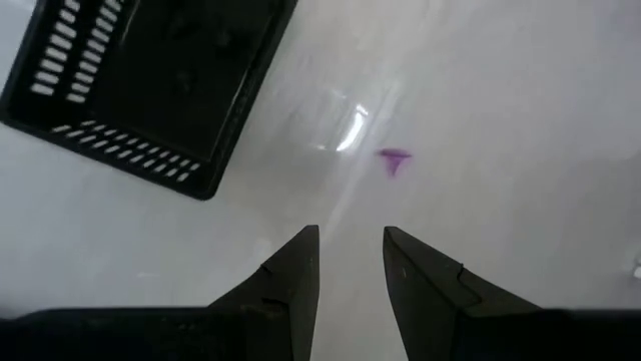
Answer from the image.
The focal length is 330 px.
Prompt: What depth would a depth sensor at the camera report for the spot at pixel (x=194, y=217) (cm)?
Response: 23.8 cm

Prompt: Could you estimate how far the black basket seen at (x=60, y=85) is from the camera (cm)?
Response: 18.4 cm

Prompt: Please tell me whether the spot at pixel (x=377, y=20) or the spot at pixel (x=308, y=325) is farther from the camera.
Response: the spot at pixel (x=377, y=20)

